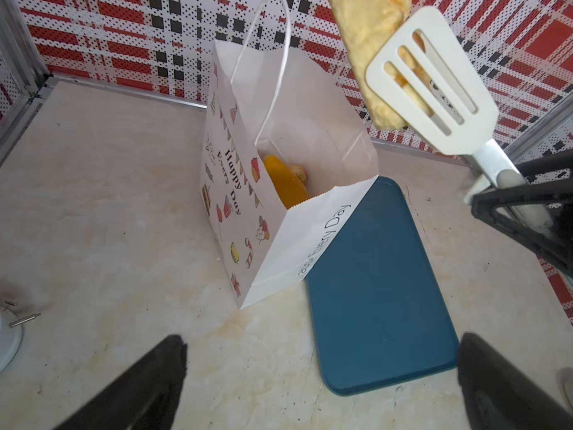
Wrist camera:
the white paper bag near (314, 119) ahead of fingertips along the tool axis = 32.1 centimeters
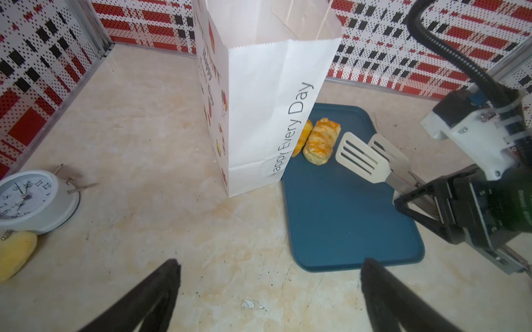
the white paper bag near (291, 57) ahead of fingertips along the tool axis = 12.3 centimeters
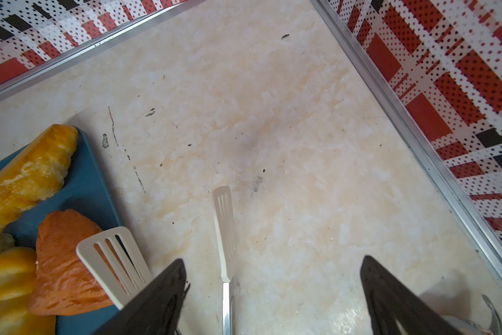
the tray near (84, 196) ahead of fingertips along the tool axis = 14.9 centimeters
